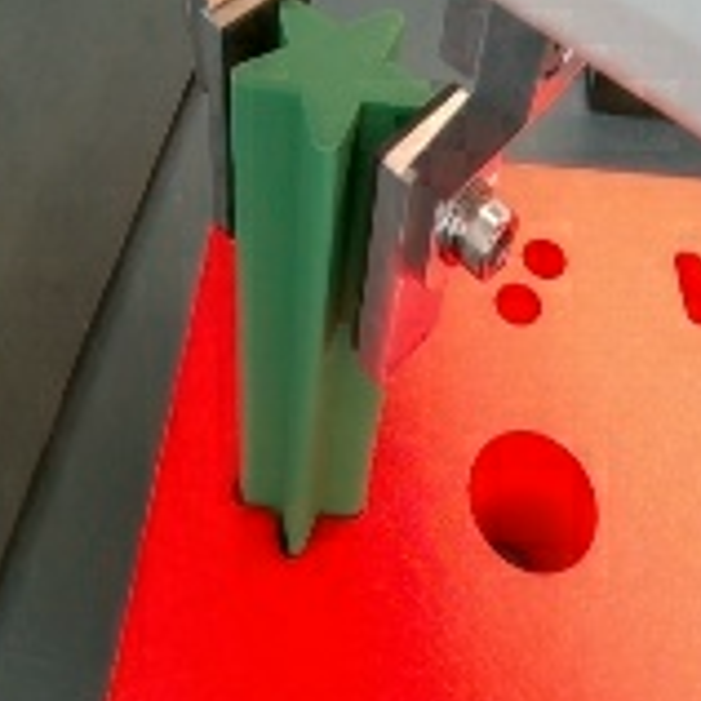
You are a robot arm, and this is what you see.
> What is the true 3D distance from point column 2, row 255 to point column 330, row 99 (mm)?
185
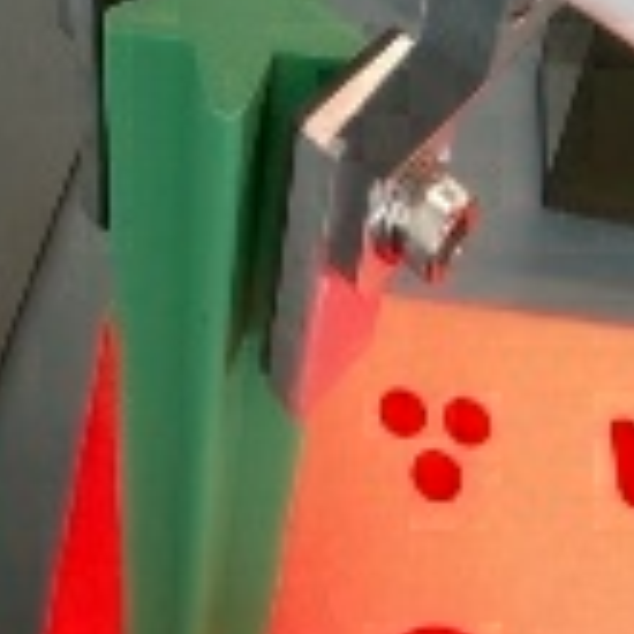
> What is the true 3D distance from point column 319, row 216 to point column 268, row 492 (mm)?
61
